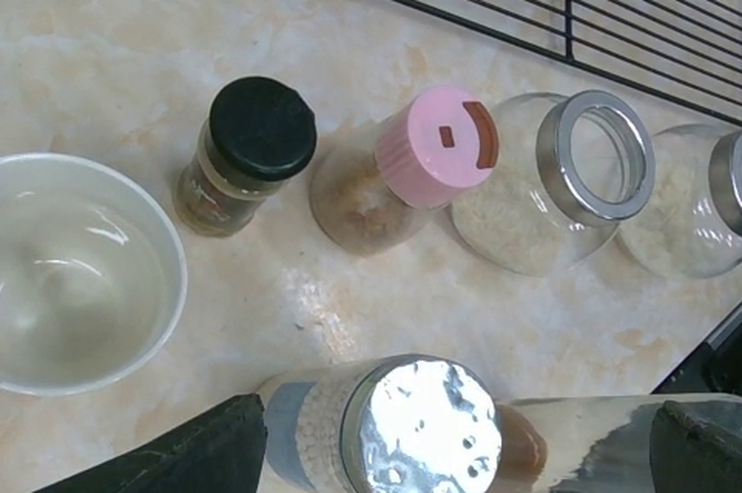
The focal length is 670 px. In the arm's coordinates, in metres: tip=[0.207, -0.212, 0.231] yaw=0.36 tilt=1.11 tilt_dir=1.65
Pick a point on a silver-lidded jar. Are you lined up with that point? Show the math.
Silver-lidded jar: pixel (383, 427)
Spot straight below the gripper: (330, 426)
Gap right in the image ≈ 0.014 m
Gap up in the image ≈ -0.001 m
Image right, in the arm's axes = (cos(yaw), sin(yaw)) = (cos(0.36), sin(0.36)) = (0.936, 0.352)
Image up, in the arm's axes = (-sin(yaw), cos(yaw)) = (-0.352, 0.936)
Move = gap right × image right + gap up × image up = 0.014 × (0.936, 0.352) + (-0.001) × (-0.352, 0.936) = (0.013, 0.004) m
Target = tip + move = (0.207, -0.212) + (0.013, 0.004) = (0.220, -0.208) m
Distance to move = √(0.013² + 0.004²) = 0.014 m
Lined up (within 0.02 m)? 0.014 < 0.02, so yes
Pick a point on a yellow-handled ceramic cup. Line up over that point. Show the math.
Yellow-handled ceramic cup: pixel (42, 261)
Spot straight below the gripper: (330, 426)
Gap right in the image ≈ -0.094 m
Gap up in the image ≈ 0.074 m
Image right, in the arm's axes = (cos(yaw), sin(yaw)) = (cos(0.36), sin(0.36)) = (0.936, 0.352)
Image up, in the arm's axes = (-sin(yaw), cos(yaw)) = (-0.352, 0.936)
Move = gap right × image right + gap up × image up = -0.094 × (0.936, 0.352) + 0.074 × (-0.352, 0.936) = (-0.114, 0.036) m
Target = tip + move = (0.207, -0.212) + (-0.114, 0.036) = (0.093, -0.176) m
Distance to move = √((-0.114)² + 0.036²) = 0.120 m
Lined up before the move (within 0.02 m)? 0.120 ≥ 0.02, so no
